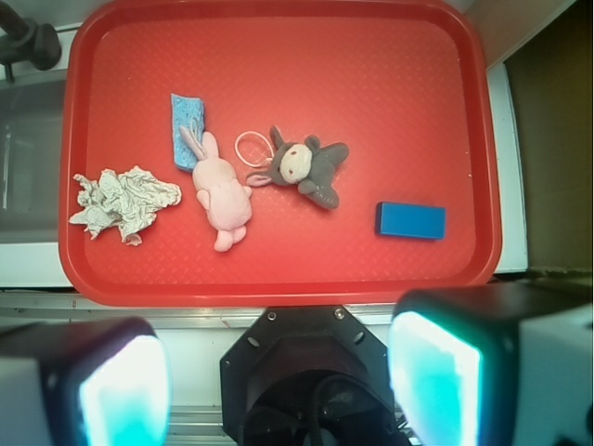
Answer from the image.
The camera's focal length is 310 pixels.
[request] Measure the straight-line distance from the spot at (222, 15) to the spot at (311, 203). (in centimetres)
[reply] 21.8 cm.
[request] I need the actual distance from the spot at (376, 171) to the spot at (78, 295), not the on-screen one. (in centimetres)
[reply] 31.7 cm.
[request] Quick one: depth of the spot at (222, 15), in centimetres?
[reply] 30.6 cm.
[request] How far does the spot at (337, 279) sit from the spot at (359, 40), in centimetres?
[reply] 24.4 cm.
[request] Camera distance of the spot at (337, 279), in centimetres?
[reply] 29.2 cm.
